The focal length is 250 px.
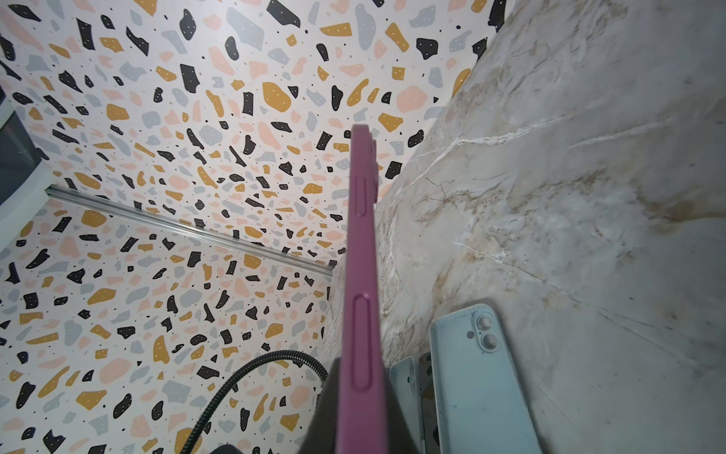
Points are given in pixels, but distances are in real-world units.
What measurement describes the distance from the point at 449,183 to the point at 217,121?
1.849ft

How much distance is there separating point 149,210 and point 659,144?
1172 millimetres

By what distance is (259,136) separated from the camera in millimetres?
641

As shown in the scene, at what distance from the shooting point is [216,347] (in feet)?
2.601

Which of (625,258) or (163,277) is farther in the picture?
(163,277)

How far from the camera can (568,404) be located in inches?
7.15

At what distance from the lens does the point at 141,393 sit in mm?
679

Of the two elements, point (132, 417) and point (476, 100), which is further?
point (132, 417)

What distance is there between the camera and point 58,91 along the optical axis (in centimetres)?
60.8

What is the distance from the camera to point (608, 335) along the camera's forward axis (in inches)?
6.80

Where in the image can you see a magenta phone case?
(363, 243)

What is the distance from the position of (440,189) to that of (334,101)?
0.997ft

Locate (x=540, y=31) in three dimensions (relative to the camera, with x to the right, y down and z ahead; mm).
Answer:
(227, -226, 317)

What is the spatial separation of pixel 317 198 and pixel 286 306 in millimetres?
408

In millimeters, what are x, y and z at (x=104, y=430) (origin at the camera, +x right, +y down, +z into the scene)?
(-620, 471, 622)

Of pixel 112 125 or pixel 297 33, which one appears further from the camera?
pixel 112 125

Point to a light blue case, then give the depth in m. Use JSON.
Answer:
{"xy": [477, 378], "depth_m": 0.252}

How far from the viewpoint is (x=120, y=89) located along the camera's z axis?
1.937ft

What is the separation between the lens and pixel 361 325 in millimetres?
66
